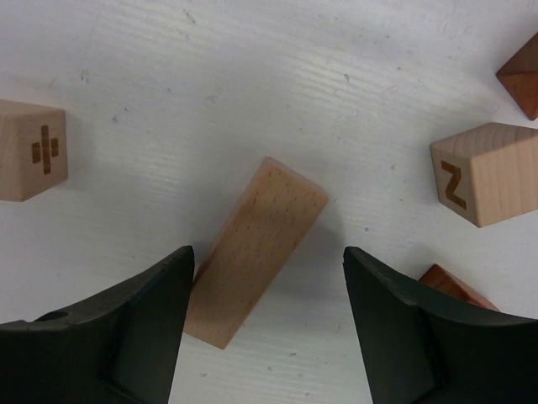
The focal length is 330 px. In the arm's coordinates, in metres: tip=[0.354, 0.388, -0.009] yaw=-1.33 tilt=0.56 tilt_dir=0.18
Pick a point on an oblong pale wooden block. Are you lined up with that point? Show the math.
Oblong pale wooden block: at (252, 265)
Spot straight below the gripper: (272, 247)
Offset right in the picture ≈ -0.009 m
Offset up in the picture ≈ -0.007 m
Picture right, in the arm's axes = (cos(yaw), sin(yaw)) = (cos(-1.33), sin(-1.33)) = (0.238, -0.971)
Picture up, in the arm's axes = (-sin(yaw), cos(yaw)) = (0.971, 0.238)
Move = offset right × picture right + offset up × picture up = -0.009 × (0.238, -0.971) + (-0.007) × (0.971, 0.238) = (-0.009, 0.007) m
Target = tip + move = (0.354, 0.388) + (-0.009, 0.007) = (0.345, 0.395) m
Length of the move = √((-0.009)² + 0.007²) = 0.011 m
Lined up (within 0.02 m)? 0.011 < 0.02, so yes
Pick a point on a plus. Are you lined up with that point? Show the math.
Plus: at (34, 150)
Spot straight below the gripper: (272, 247)
Offset right in the picture ≈ -0.089 m
Offset up in the picture ≈ 0.045 m
Picture right, in the arm's axes = (cos(yaw), sin(yaw)) = (cos(-1.33), sin(-1.33)) = (0.238, -0.971)
Picture up, in the arm's axes = (-sin(yaw), cos(yaw)) = (0.971, 0.238)
Move = offset right × picture right + offset up × picture up = -0.089 × (0.238, -0.971) + 0.045 × (0.971, 0.238) = (0.023, 0.097) m
Target = tip + move = (0.354, 0.388) + (0.023, 0.097) = (0.377, 0.485) m
Length of the move = √(0.023² + 0.097²) = 0.100 m
Lined up (within 0.02 m)? 0.100 ≥ 0.02, so no
